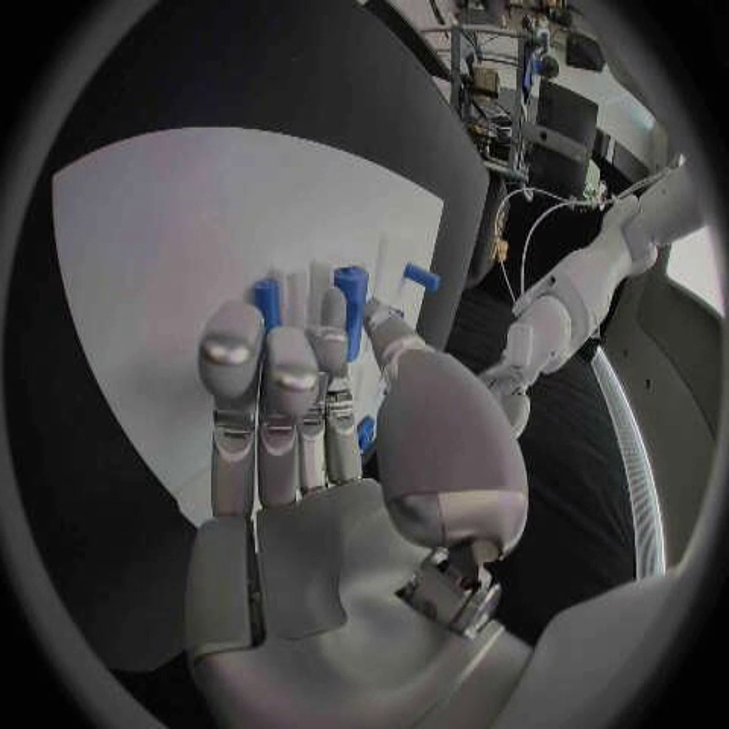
pixel (190, 237) distance from lens (inches)	2.9
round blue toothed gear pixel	not visible
